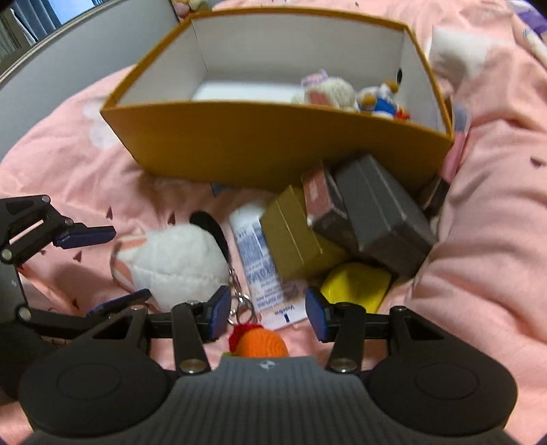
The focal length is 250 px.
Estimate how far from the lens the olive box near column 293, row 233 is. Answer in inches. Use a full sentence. The z-distance from the camera to the olive box near column 293, row 233 is 7.1 inches.
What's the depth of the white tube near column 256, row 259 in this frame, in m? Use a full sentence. The camera sees the white tube near column 256, row 259 at a depth of 0.218 metres.
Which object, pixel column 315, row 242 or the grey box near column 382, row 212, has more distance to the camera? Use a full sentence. Of pixel column 315, row 242 and the grey box near column 382, row 212, the one sitting further away is pixel column 315, row 242.
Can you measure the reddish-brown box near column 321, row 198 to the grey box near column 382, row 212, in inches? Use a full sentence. As the crow flies, the reddish-brown box near column 321, row 198 to the grey box near column 382, row 212 is 1.8 inches.
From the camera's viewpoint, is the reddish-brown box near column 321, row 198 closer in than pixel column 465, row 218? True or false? false
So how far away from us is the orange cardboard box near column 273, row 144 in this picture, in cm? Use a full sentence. The orange cardboard box near column 273, row 144 lies at roughly 18.6 centimetres from the camera.
